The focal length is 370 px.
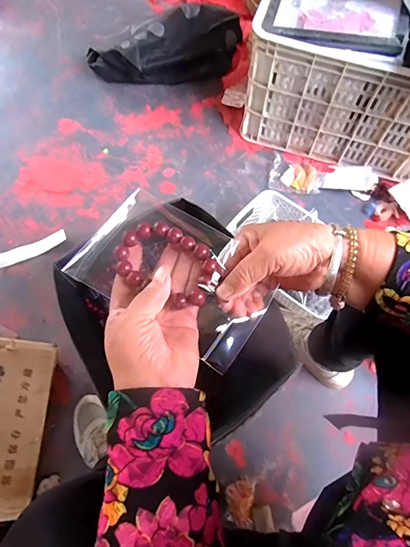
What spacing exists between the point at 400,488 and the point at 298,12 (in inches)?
35.61

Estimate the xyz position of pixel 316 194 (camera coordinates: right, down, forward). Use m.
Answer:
(0.297, -0.210, 0.972)

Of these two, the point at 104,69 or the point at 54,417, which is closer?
the point at 54,417

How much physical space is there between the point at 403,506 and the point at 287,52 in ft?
2.69

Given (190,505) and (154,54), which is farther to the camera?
(154,54)

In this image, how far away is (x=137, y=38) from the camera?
99.6cm

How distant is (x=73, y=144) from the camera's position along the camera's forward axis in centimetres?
103.1

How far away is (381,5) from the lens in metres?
0.76

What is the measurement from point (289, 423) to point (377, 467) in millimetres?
457

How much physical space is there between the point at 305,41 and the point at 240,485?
0.89 m

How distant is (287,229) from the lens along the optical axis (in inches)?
11.81

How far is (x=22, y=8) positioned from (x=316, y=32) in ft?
3.55

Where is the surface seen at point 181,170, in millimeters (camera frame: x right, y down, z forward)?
(-64, -281, 1004)

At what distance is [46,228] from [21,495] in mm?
595

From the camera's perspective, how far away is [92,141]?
104.0cm

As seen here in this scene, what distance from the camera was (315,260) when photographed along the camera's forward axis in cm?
29.9

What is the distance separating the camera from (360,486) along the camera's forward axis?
31.4cm

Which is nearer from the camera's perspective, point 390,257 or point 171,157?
point 390,257

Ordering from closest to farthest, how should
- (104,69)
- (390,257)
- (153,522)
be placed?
(153,522) < (390,257) < (104,69)

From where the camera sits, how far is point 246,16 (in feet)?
4.12

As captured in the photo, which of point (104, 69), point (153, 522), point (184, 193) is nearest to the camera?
point (153, 522)

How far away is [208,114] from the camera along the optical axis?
107.6cm

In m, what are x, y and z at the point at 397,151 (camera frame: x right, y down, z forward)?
(0.486, -0.307, 0.920)
